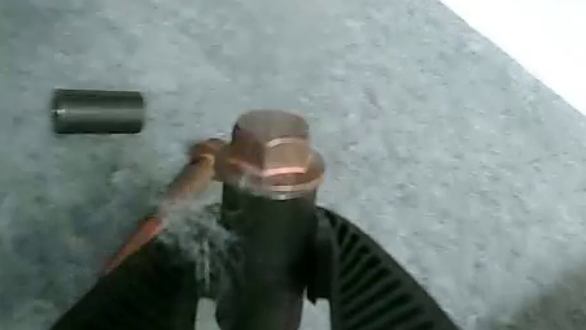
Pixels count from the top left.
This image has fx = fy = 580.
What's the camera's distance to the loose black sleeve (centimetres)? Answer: around 22.5cm
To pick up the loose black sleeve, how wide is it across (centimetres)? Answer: around 1.7cm
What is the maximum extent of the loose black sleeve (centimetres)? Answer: around 3.5cm
